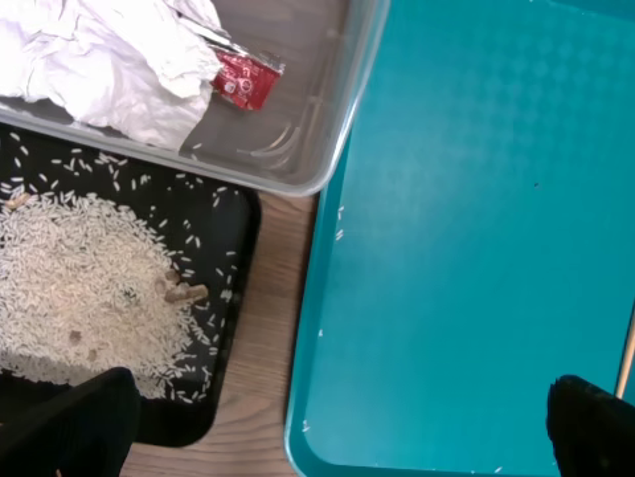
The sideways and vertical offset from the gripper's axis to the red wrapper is 62 mm to the left and 43 mm up.
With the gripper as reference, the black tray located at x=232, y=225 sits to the left.
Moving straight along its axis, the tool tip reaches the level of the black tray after 213 mm.
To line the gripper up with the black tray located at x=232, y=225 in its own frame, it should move 82 mm to the left and 55 mm down.
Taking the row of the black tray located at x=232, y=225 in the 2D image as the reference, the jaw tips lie below it.
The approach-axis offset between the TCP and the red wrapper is 209 mm.
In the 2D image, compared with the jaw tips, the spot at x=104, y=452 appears lower.
